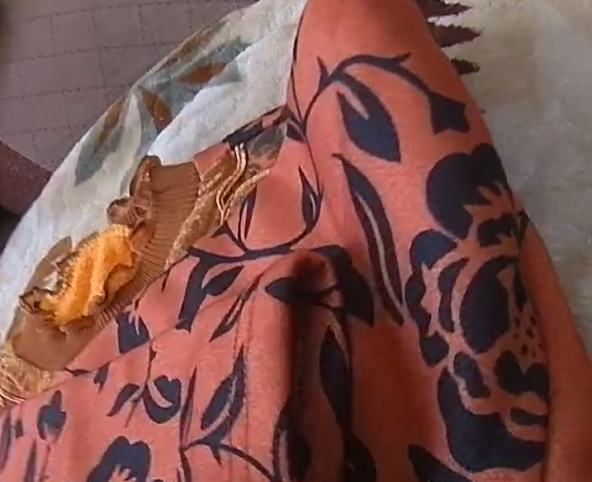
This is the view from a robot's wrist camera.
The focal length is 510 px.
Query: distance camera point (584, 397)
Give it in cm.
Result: 8.3 cm
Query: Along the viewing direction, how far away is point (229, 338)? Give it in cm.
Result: 13.8 cm
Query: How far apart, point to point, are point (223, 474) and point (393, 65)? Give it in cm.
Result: 10.9 cm
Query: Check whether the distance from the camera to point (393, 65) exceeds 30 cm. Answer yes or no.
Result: no
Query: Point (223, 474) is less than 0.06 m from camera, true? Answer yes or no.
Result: no
